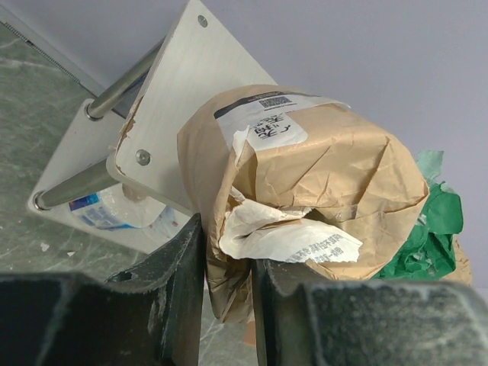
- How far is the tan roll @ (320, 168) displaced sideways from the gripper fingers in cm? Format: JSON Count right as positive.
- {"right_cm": 2.7}
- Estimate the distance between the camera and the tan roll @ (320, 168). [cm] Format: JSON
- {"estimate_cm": 10.9}
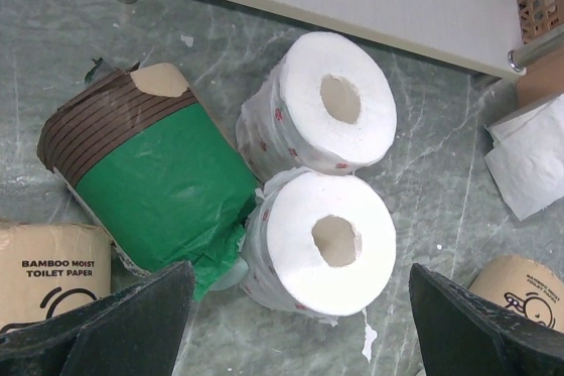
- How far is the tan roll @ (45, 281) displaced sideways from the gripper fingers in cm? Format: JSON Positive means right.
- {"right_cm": -15.3}
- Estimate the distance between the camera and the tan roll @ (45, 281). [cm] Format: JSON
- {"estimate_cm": 21.9}
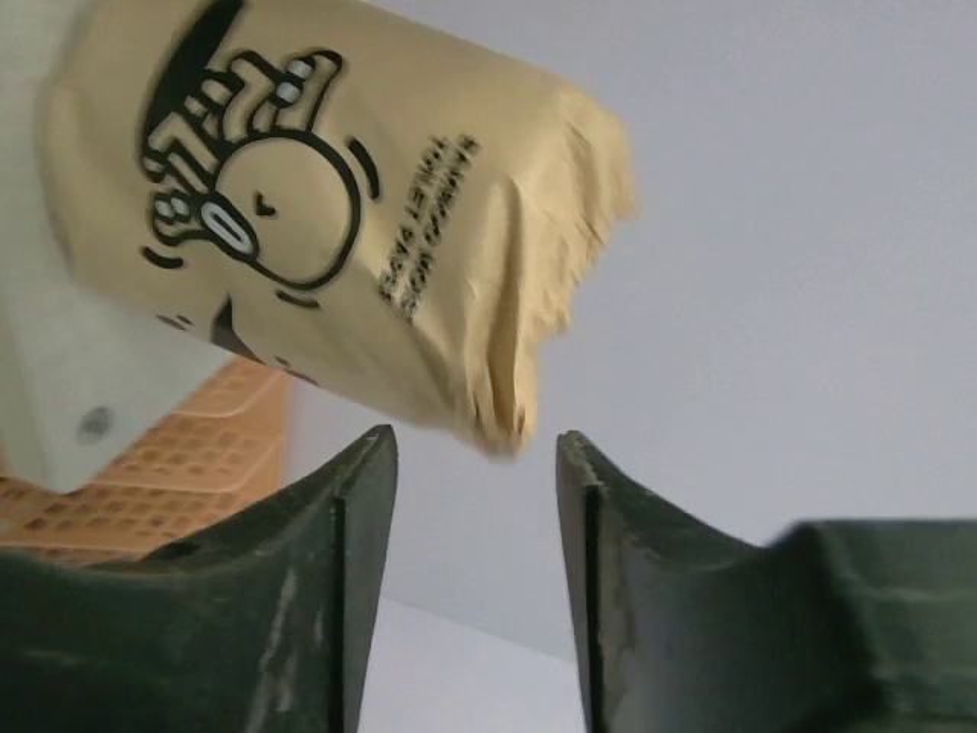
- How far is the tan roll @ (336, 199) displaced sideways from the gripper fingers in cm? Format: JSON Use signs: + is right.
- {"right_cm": -3.2}
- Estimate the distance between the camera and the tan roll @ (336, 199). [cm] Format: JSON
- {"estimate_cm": 12.7}
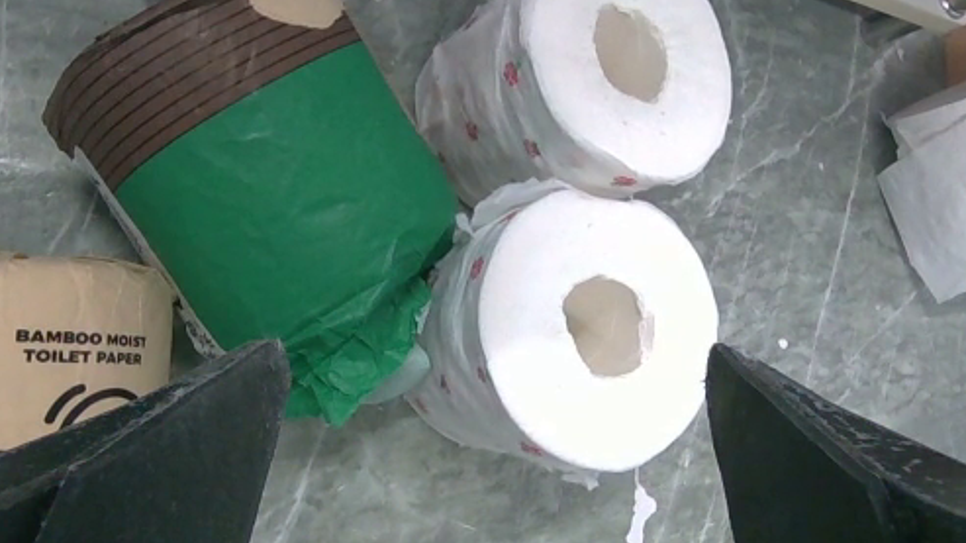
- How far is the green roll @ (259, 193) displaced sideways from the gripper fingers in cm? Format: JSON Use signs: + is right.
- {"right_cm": -9.0}
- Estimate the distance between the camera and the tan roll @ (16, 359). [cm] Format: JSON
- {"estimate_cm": 21.3}
